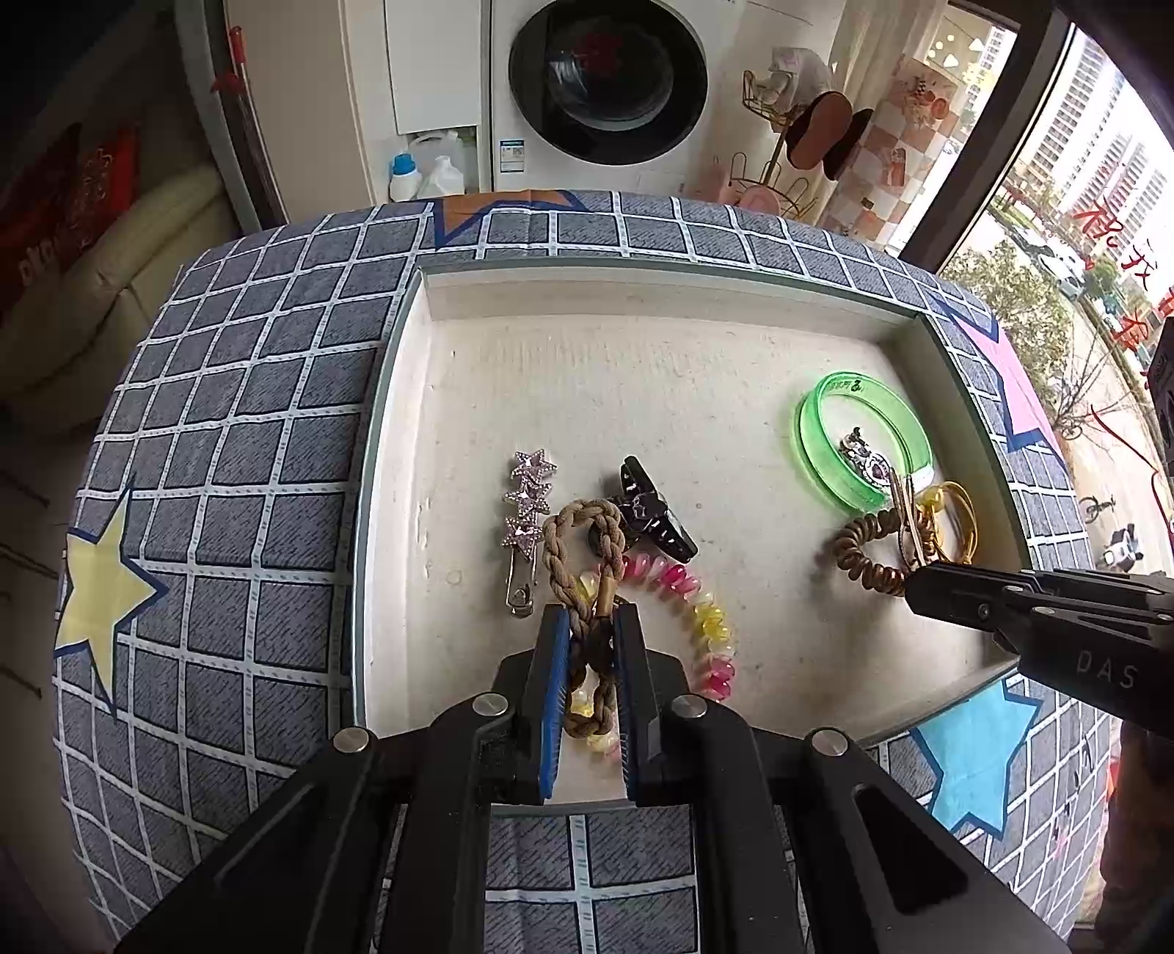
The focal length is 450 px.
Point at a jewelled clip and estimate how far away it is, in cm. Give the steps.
Location: (532, 468)
Opposite edges: (509, 610), (535, 451)
Apparent span = sqrt((535 - 509)^2 + (610 - 451)^2) = 161 px
True span ≈ 6.0 cm
Distance = focal length * true span / apparent span = 450 * 6.0 / 161 = 16.8 cm
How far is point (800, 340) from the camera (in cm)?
22.2
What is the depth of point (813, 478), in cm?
18.3
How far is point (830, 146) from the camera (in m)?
0.684
